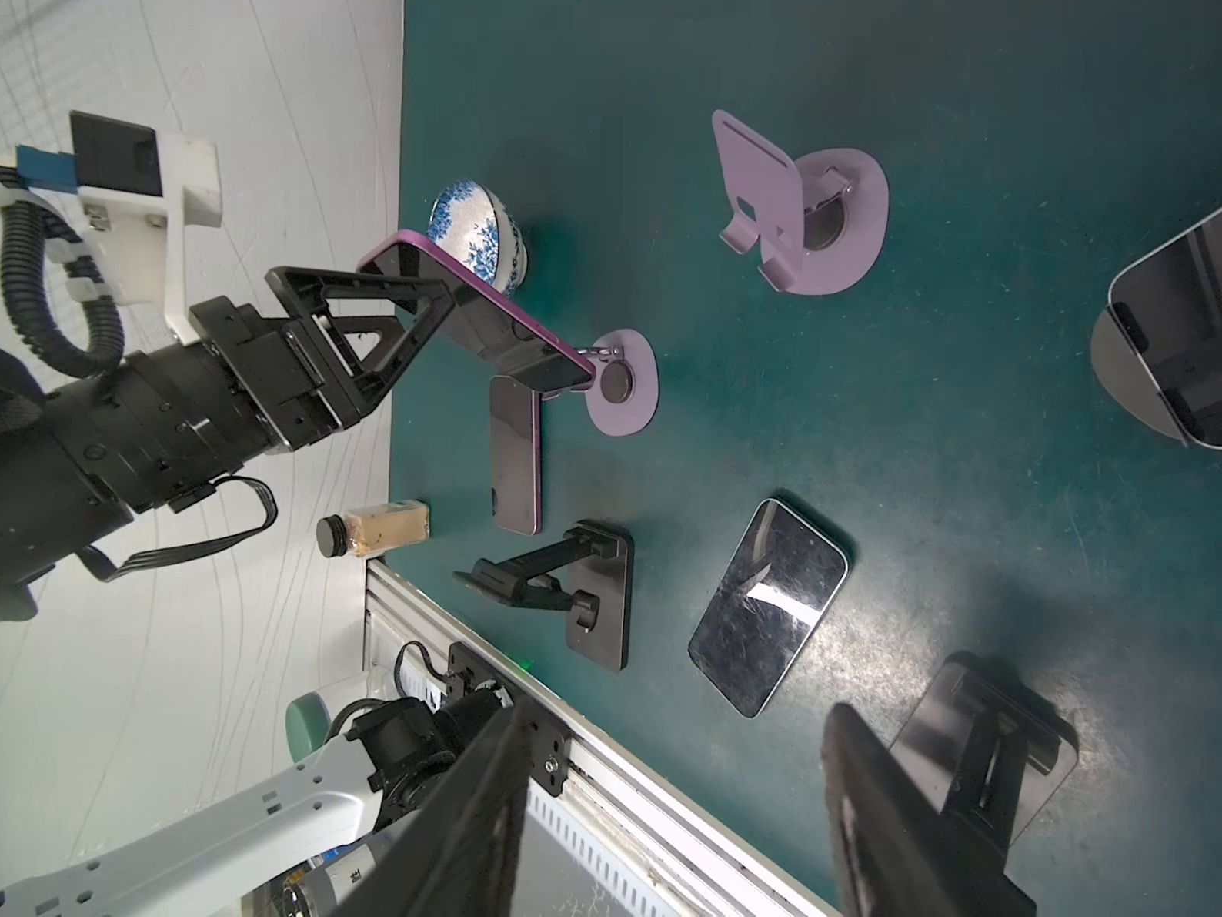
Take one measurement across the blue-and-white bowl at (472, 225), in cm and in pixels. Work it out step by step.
Real size ≈ 10.8 cm
Edge pixels: (437, 198), (526, 266)
Size in the image = √((526 − 437)² + (266 − 198)²) = 112 px
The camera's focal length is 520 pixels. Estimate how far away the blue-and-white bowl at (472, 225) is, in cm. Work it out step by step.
Depth = focal length × real size ÷ size in the image = 520 × 10.8 ÷ 112 = 50.1 cm
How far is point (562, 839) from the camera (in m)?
0.513
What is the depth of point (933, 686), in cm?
30.3
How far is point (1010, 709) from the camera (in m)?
0.275
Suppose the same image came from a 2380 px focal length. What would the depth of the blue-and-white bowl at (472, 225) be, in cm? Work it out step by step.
Depth = focal length × real size ÷ size in the image = 2380 × 10.8 ÷ 112 = 229.5 cm
